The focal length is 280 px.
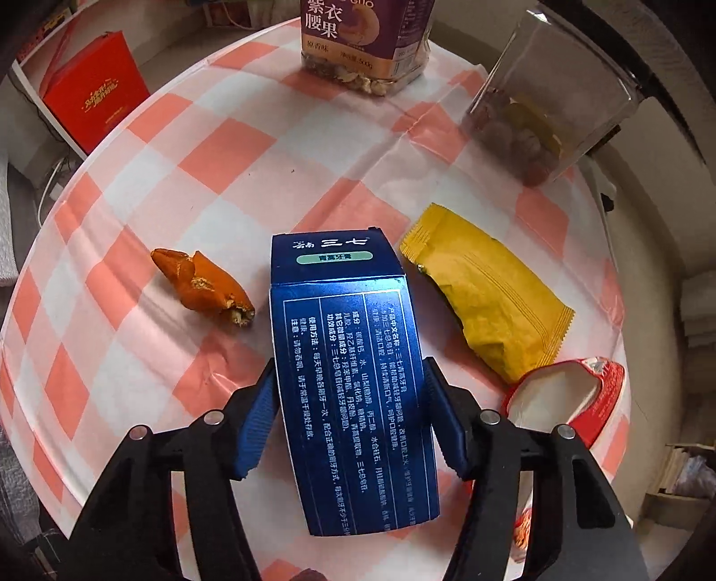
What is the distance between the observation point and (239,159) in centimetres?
16.0

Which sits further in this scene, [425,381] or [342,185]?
[342,185]

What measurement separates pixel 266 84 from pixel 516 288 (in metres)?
0.251

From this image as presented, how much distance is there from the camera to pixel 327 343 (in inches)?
4.00

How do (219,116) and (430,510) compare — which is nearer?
(430,510)

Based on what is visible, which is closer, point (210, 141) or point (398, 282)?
point (398, 282)

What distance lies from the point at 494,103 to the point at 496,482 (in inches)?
8.99

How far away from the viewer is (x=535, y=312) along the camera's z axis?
5.49 inches

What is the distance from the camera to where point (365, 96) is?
18.2 centimetres

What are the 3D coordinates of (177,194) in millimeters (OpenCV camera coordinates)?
(-119, -69, 151)

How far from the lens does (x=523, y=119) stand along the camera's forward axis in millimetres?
144

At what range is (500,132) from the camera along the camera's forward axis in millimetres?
167

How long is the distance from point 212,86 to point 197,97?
0.018m

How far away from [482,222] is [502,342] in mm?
81

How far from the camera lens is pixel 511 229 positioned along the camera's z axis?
166mm

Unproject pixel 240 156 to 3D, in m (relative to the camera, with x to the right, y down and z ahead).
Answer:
(-0.077, -0.096, 0.160)

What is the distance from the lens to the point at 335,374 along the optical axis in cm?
9.9

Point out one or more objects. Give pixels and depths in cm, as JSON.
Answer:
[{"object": "blue carton", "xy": [345, 358], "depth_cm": 10.1}, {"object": "red noodle cup", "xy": [568, 398], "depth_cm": 9.6}, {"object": "checked counter", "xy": [215, 148], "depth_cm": 16.1}, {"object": "yellow wrapper", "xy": [488, 295], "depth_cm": 13.2}]
